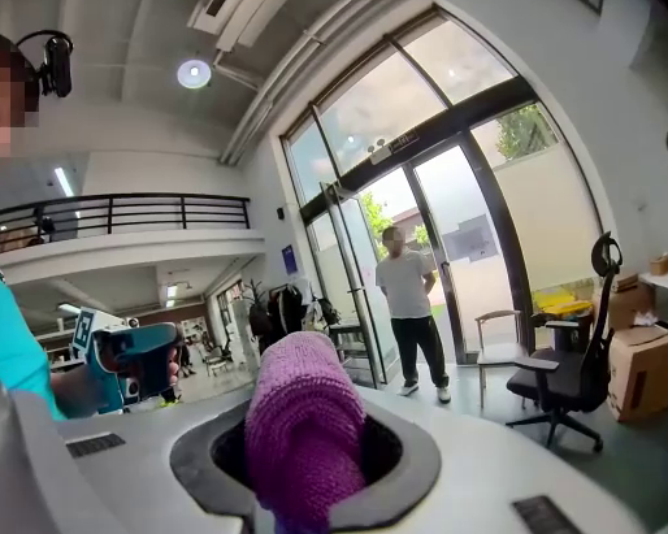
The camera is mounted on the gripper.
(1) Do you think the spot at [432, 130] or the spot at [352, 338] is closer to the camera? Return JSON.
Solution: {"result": "spot at [432, 130]"}
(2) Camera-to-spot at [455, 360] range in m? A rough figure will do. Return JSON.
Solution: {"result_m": 2.0}
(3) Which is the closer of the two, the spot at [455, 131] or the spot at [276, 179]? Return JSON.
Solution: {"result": "spot at [455, 131]"}
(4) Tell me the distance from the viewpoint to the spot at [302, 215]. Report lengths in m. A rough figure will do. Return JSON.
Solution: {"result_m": 3.3}
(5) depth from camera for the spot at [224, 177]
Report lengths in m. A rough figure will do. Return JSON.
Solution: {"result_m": 3.7}
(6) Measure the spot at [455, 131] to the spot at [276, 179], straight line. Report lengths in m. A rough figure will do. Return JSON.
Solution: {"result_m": 2.8}
